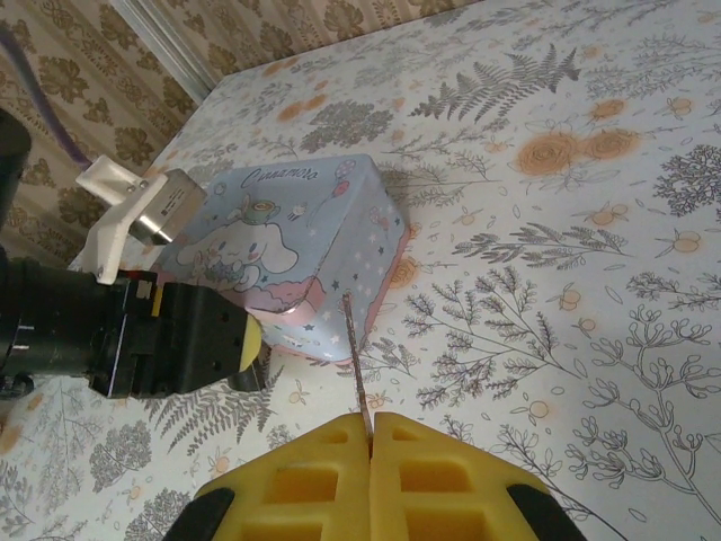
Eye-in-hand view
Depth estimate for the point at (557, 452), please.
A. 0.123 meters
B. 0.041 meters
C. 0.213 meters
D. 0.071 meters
C
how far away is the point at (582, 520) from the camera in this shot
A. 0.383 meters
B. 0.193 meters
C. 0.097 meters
B
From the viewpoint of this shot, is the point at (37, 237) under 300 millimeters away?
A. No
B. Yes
A
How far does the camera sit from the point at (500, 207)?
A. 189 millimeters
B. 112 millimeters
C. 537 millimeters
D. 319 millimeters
D
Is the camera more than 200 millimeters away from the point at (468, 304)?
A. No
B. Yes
B
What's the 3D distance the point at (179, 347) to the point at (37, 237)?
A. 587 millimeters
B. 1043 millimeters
A
